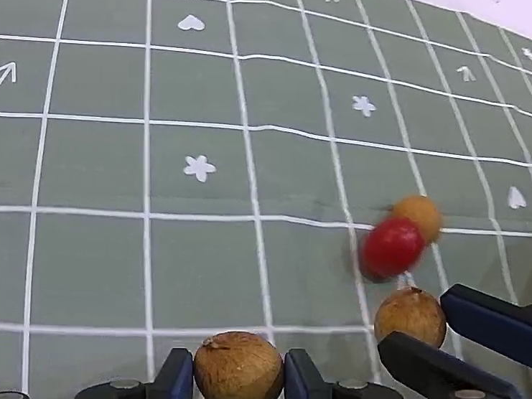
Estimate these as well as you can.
> Estimate the width of the small red fruit located at column 395, row 243: is it above 0.6 in? Yes or no?
Yes
> Judging by depth from the camera, is the small tan fruit located at column 235, row 366 closer or farther than the small red fruit located at column 395, row 243?
Closer
> To reach the small tan fruit located at column 235, row 366, which way would the small red fruit located at column 395, row 243 need to slide across the image, right or left?
Left
> To land on the small red fruit located at column 395, row 243, should the small tan fruit located at column 235, row 366 move up or down on screen?
Up
